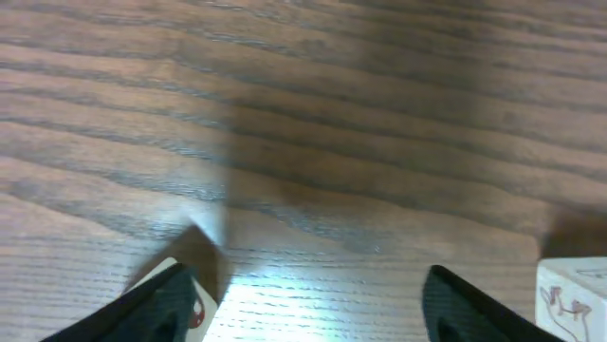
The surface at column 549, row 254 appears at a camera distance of 13 cm.
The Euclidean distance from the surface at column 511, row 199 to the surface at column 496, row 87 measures 5 cm.
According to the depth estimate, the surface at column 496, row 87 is 12 cm from the camera.
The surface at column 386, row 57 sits 12 cm from the camera.
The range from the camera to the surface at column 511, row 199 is 12 cm.
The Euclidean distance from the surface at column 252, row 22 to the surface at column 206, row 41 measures 2 cm.
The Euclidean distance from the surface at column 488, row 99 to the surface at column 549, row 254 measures 7 cm.
